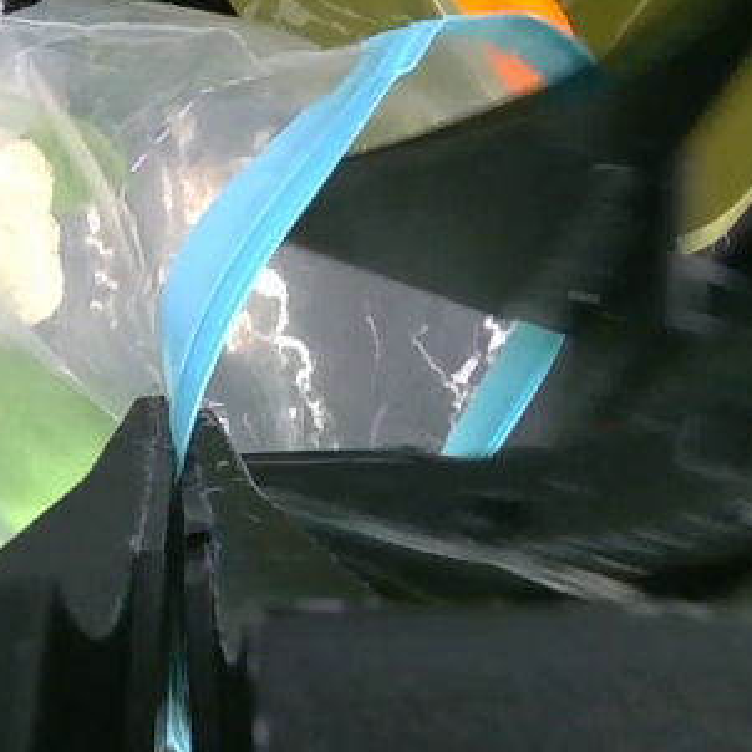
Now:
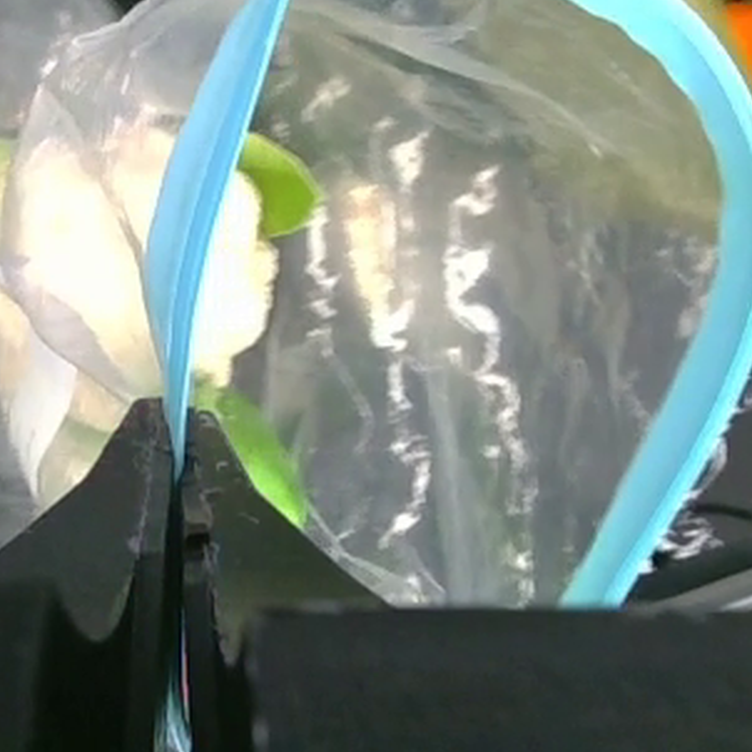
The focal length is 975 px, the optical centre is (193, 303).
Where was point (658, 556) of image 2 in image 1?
hidden
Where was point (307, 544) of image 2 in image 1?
on the gripper
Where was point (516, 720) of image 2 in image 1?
on the gripper
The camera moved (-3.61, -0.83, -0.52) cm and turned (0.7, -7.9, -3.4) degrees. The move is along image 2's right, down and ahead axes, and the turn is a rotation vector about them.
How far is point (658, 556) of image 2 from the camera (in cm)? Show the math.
Match in image 1: hidden, so can't triangulate
Estimated depth ~ 53.5 cm
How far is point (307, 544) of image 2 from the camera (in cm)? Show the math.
Match in image 1: it moves with the camera, so can't triangulate
Estimated depth ~ 9.4 cm
